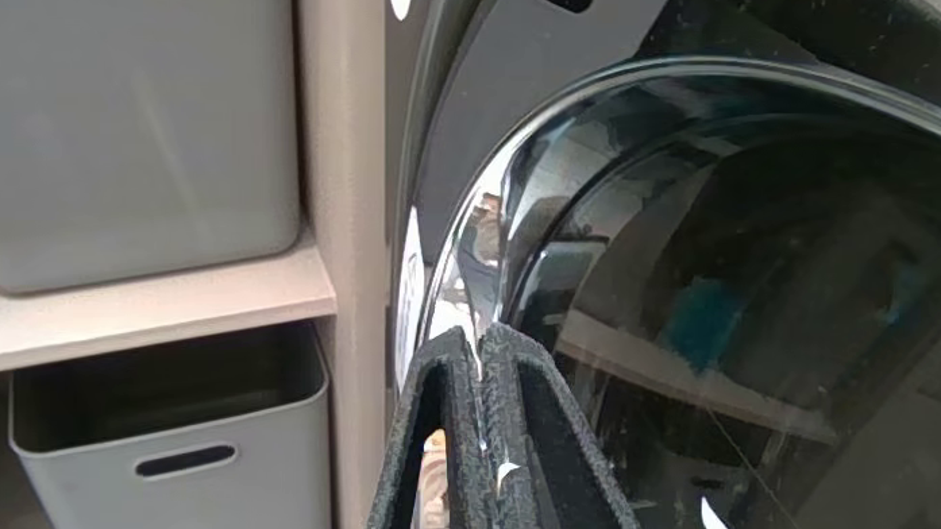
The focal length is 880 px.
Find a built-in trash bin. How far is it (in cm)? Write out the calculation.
Location: (153, 521)
Edge pixels: (48, 511), (327, 461)
Apparent size = sqrt((327 - 48)^2 + (511 - 461)^2) = 283 px
Physical size: about 23.3 cm
Distance = focal length * physical size / apparent size = 880 * 23.3 / 283 = 72.5 cm
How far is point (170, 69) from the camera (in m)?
0.549
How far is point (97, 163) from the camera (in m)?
0.580
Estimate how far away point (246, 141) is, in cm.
59.9
